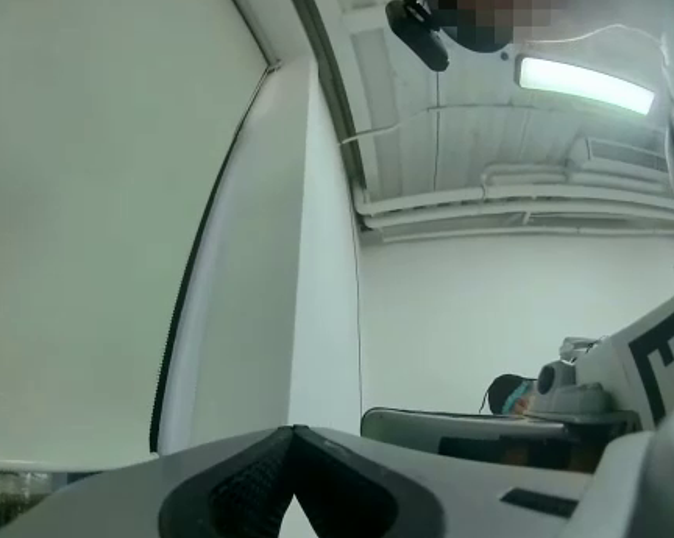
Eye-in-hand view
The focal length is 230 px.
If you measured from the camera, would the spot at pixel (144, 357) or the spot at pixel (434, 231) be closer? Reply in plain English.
It looks like the spot at pixel (144, 357) is nearer.
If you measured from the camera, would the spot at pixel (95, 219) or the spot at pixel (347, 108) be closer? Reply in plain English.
It looks like the spot at pixel (95, 219) is nearer.
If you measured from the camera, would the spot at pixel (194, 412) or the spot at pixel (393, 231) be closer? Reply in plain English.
It looks like the spot at pixel (194, 412) is nearer.
